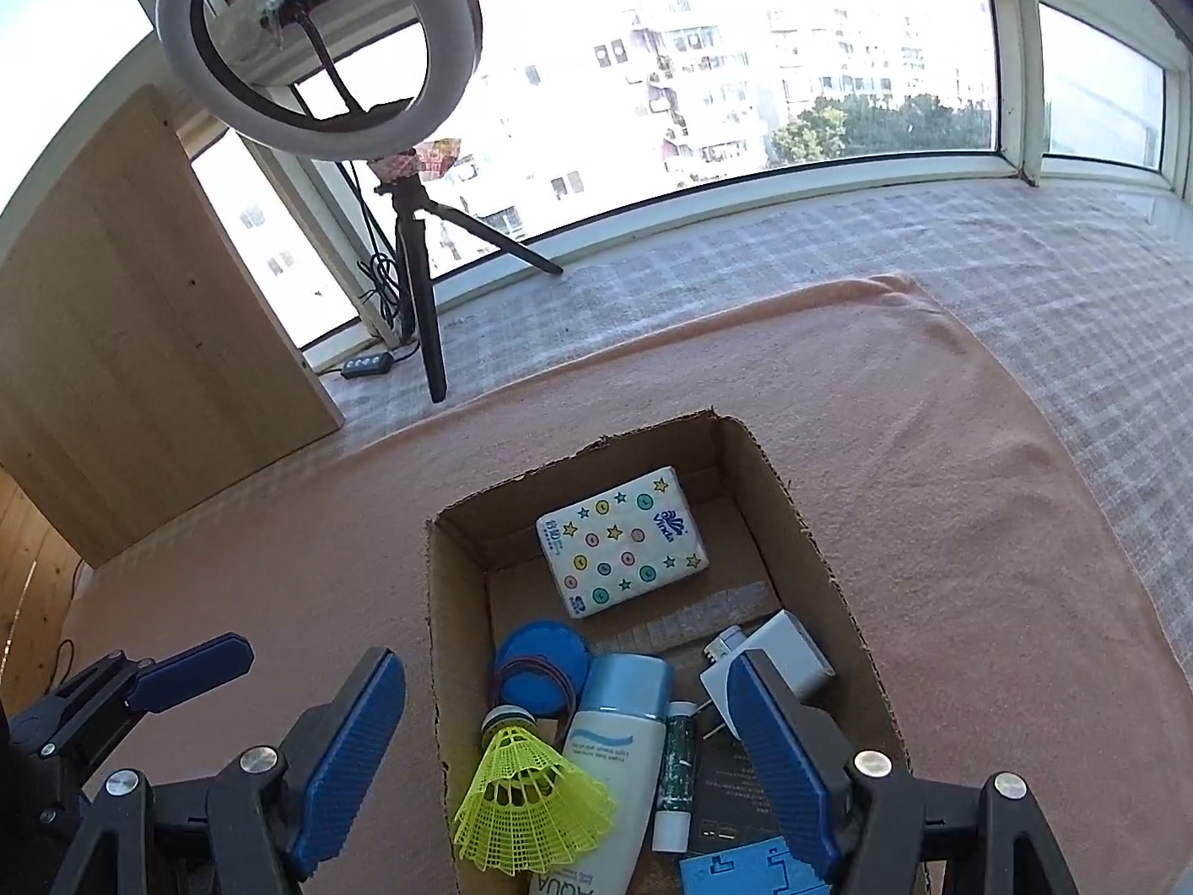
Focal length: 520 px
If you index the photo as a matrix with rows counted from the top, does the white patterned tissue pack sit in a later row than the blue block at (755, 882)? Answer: no
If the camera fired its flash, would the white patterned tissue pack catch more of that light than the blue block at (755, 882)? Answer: no
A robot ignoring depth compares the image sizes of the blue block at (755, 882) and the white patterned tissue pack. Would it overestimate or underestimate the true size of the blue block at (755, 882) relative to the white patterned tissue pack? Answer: overestimate
